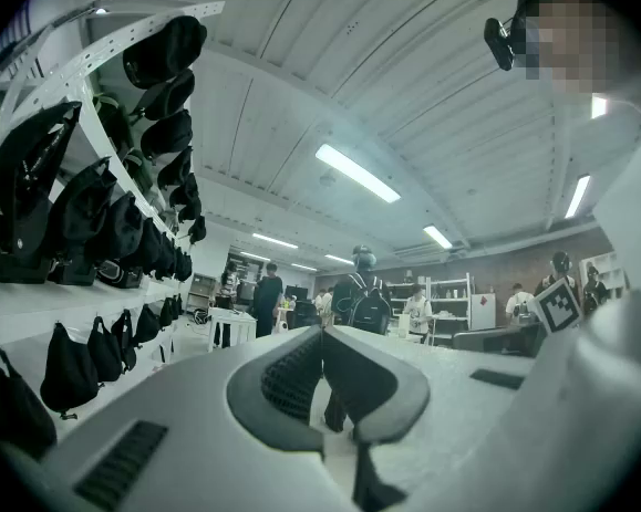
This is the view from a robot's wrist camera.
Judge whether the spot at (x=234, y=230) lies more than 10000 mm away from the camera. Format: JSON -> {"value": false}
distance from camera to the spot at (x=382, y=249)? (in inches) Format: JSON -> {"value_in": 168.9}
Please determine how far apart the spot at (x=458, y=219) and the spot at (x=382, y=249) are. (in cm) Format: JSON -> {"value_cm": 200.7}
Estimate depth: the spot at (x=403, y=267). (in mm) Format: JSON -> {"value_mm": 4711}
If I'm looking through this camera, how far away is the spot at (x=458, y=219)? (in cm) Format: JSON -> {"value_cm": 262.8}
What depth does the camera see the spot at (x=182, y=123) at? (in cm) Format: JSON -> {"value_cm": 38.4}
